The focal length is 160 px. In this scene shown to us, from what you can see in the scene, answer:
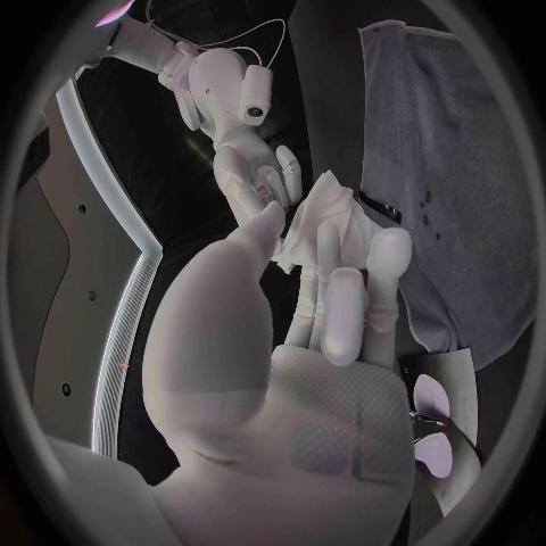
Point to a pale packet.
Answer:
(460, 371)

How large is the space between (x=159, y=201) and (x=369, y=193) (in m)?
1.33

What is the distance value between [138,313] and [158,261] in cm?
40.7

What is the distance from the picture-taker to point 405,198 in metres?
0.15

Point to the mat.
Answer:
(454, 170)

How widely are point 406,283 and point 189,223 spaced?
1297mm

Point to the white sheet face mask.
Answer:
[324, 215]

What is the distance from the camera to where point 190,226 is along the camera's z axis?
1.10 metres

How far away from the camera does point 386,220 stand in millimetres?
211

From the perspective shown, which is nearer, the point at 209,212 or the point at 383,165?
the point at 383,165

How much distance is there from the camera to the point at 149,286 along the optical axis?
1.04 metres

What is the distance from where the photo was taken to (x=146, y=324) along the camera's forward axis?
91.3cm

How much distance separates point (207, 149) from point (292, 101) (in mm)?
546

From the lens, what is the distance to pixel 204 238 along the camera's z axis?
3.601 feet

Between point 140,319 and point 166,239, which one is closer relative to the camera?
point 140,319

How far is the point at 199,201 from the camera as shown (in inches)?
38.89

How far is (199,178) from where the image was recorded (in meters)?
0.89

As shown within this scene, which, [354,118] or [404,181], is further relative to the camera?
[354,118]

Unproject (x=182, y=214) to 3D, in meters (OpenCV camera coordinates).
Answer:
(-0.709, -0.366, 1.033)

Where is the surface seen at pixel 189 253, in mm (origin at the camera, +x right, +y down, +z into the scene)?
(-652, -127, 1073)
